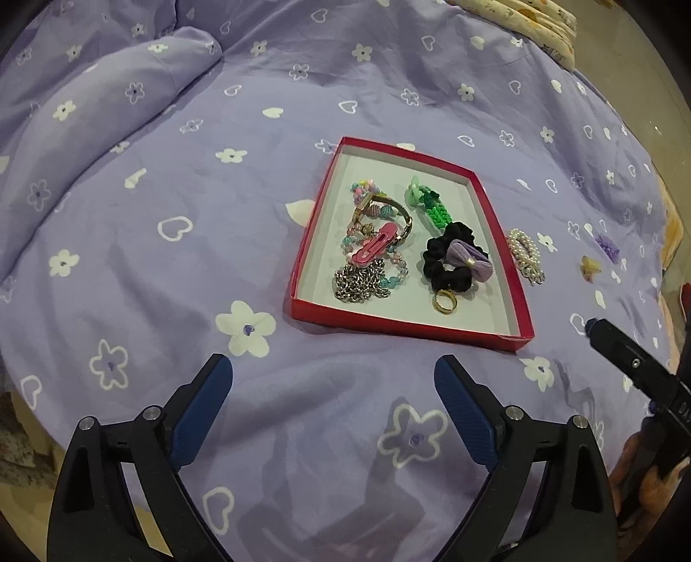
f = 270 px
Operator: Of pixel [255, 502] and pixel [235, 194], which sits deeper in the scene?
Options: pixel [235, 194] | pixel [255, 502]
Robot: pixel [235, 194]
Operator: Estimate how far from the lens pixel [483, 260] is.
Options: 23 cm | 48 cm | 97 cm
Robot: 23 cm
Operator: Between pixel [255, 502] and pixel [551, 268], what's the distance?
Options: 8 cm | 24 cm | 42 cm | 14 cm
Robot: 42 cm
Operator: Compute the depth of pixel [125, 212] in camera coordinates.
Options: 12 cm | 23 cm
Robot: 23 cm
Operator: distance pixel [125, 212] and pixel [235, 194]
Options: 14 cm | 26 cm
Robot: 14 cm
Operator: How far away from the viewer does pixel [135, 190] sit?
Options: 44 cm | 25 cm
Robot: 25 cm
